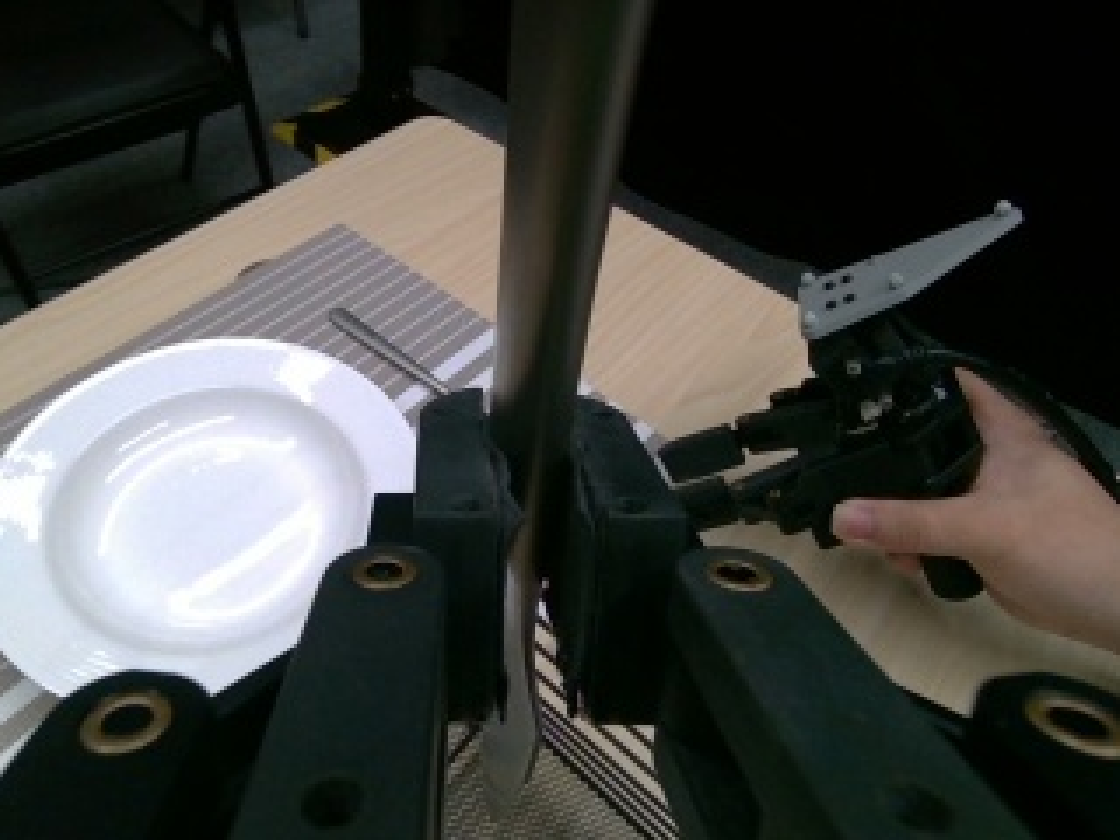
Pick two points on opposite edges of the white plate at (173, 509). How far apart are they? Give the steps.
Actual span ≈ 20.7 cm
Edge pixels: (46, 684), (301, 346)
Span in the image = sqrt((301 - 46)^2 + (684 - 346)^2) = 423 px
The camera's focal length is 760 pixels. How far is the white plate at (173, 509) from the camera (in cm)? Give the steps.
Depth = focal length * actual span / span in the image = 760 * 20.7 / 423 = 37.2 cm
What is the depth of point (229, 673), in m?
0.31
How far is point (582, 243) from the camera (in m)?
0.07
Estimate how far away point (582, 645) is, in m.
0.08
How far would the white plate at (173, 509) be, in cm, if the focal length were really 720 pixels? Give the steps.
Depth = focal length * actual span / span in the image = 720 * 20.7 / 423 = 35.2 cm
